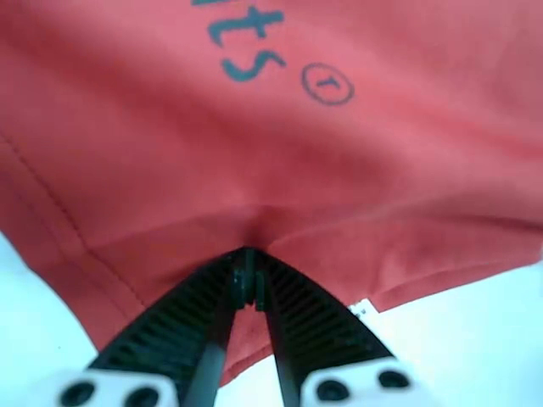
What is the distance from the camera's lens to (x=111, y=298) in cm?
12.3

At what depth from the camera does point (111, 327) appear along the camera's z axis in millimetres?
128

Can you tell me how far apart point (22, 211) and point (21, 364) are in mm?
63

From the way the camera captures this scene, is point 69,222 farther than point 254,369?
No

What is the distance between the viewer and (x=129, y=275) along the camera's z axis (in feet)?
0.40

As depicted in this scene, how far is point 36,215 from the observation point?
0.11 metres

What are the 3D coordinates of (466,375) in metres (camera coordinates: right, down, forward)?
(0.078, 0.068, 0.153)

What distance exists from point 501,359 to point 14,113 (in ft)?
0.61

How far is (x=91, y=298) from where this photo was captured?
4.79 inches

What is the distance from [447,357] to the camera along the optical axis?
0.15 metres

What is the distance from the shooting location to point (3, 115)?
3.85 inches

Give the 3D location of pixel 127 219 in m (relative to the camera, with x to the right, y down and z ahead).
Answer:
(-0.043, 0.005, 0.116)

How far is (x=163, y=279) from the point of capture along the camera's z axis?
125 mm

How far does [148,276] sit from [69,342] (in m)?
0.04

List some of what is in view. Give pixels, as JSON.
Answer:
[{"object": "red shirt", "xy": [280, 152]}]

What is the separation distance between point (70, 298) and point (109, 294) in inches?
0.46
